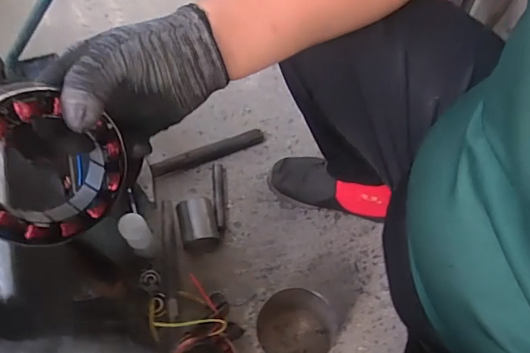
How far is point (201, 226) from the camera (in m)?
0.832
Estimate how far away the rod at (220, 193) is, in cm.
91.9
